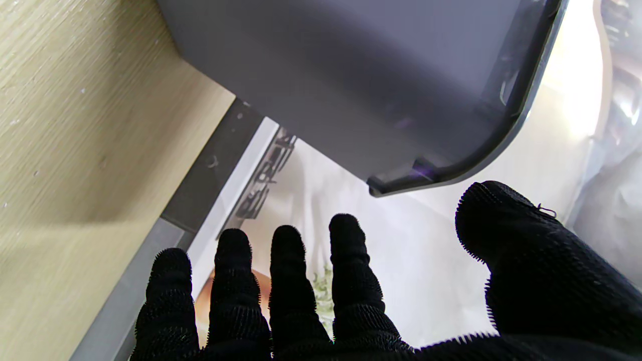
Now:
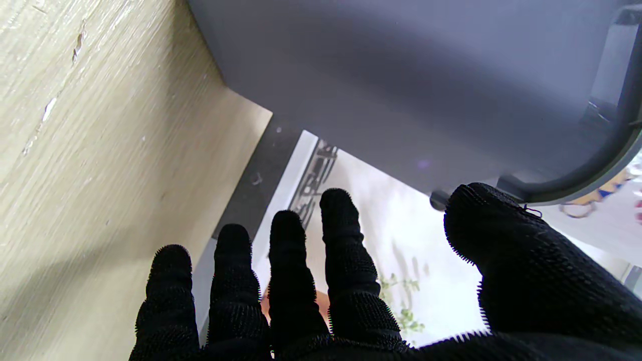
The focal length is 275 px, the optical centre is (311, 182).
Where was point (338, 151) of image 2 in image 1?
[296, 142]
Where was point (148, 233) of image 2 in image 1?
[83, 195]
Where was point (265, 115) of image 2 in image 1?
[226, 99]
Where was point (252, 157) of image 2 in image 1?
[210, 139]
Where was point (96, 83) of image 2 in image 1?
[30, 21]
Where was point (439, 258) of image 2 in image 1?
[381, 251]
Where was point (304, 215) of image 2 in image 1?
[257, 200]
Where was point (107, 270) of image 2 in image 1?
[32, 226]
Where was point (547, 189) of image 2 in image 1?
[451, 171]
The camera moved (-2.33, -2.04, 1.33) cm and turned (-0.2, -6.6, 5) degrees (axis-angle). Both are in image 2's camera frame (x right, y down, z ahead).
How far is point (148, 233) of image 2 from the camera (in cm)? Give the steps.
Same point in image 1: (83, 195)
Lens distortion: small
Corrected for the turn = (83, 195) rotated by (0.2, 6.6, -5) degrees = (134, 210)
Parallax in y = 210 - 233 = -23 px
Pixels from centre = 210 - 182 = 28 px
Depth = (focal length * move down - pixels from centre * move ahead) / parallax = (275 * (-2.04) - 28 * 1.33) / (-23) = (-561 - 37.24) / (-23) = -598.24 / (-23) = 26.0 cm
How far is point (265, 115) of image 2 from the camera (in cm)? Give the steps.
Same point in image 1: (226, 99)
Lens distortion: small
Corrected for the turn = (226, 99) rotated by (0.2, 6.6, -5) degrees = (253, 107)
Parallax in x = 253 - 265 = -12 px
Pixels from centre = 253 - 311 = -58 px
Depth = (focal length * move right - pixels from centre * move ahead) / parallax = (275 * (-2.33) - (-58) * 1.33) / (-12) = (-640.75 - (-77.14)) / (-12) = -563.61 / (-12) = 47.0 cm
